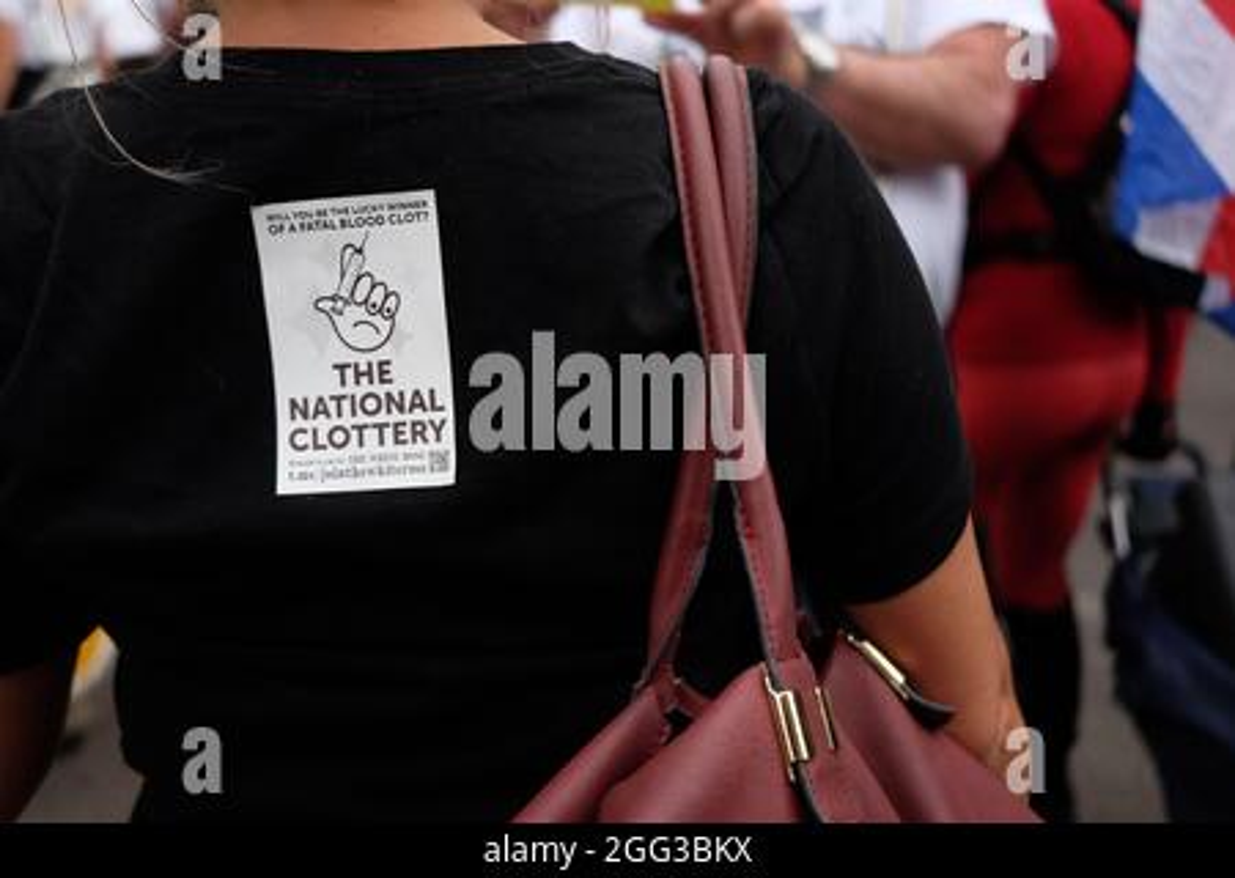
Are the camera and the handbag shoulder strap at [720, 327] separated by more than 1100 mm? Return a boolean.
False
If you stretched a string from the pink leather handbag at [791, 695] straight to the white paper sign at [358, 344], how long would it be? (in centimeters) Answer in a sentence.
The distance of the pink leather handbag at [791, 695] from the white paper sign at [358, 344] is about 19.7 cm.
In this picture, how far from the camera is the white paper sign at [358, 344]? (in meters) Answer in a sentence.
The distance from the camera to the white paper sign at [358, 344] is 0.822 m.
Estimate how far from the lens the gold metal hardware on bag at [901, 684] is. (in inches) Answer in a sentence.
The range from the camera to the gold metal hardware on bag at [901, 684] is 35.1 in.
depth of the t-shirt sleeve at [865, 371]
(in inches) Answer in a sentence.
In camera coordinates, the t-shirt sleeve at [865, 371] has a depth of 33.2 in.
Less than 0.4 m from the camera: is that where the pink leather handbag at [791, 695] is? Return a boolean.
False
